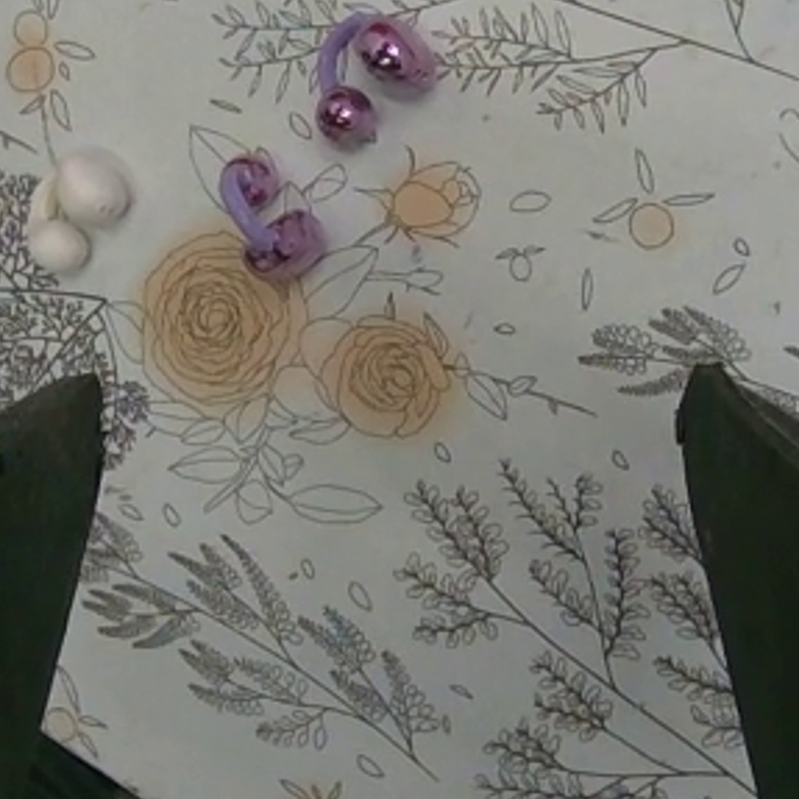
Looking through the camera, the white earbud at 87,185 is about 24.7 centimetres away.
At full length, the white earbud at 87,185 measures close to 3.0 centimetres.
